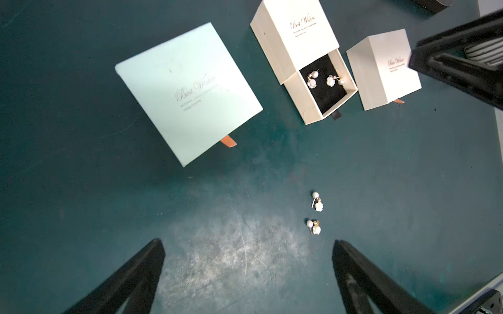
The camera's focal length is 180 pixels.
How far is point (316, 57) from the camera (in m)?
0.20
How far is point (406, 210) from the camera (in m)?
0.29
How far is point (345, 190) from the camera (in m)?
0.25
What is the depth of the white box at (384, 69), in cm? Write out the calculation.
Real span ≈ 8.9 cm
Edges: (373, 35), (394, 100)
Apparent span = √((394 − 373)² + (100 − 35)²) = 68 px
Depth = focal length × real span ÷ apparent span = 180 × 8.9 ÷ 68 = 23.6 cm
